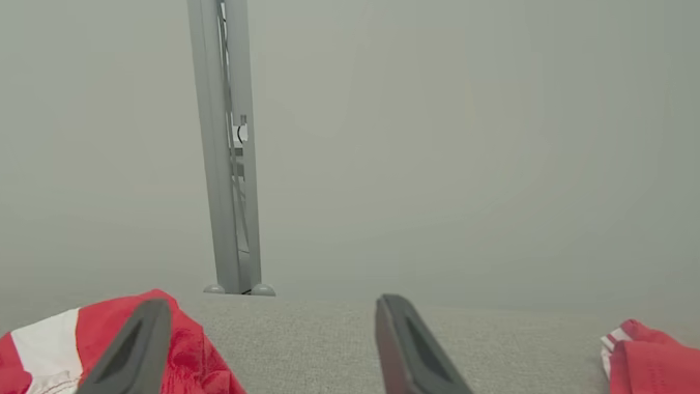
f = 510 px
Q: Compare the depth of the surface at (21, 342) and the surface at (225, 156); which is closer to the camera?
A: surface at (21, 342)
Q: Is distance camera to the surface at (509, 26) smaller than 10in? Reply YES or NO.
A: NO
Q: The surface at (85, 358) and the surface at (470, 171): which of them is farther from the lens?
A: surface at (470, 171)
